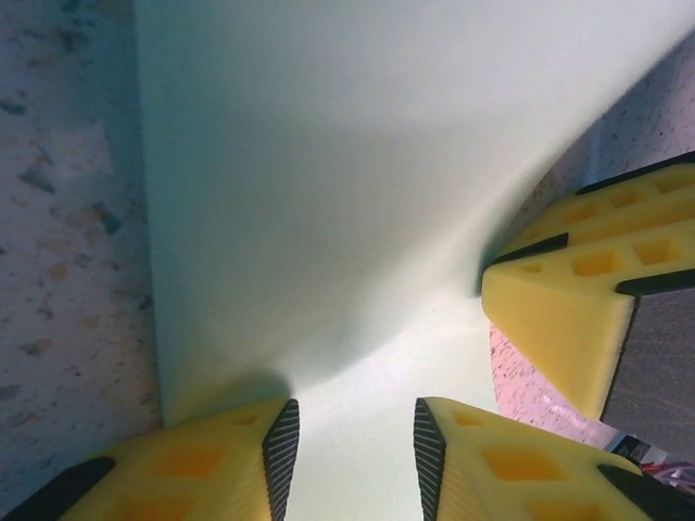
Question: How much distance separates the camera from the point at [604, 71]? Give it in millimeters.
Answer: 118 millimeters

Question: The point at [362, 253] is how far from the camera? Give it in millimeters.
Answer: 86 millimeters

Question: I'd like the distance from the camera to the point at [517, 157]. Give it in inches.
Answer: 4 inches

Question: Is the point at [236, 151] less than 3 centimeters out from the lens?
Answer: no

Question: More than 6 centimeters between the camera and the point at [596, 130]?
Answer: yes

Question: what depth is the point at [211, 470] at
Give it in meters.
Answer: 0.06 meters

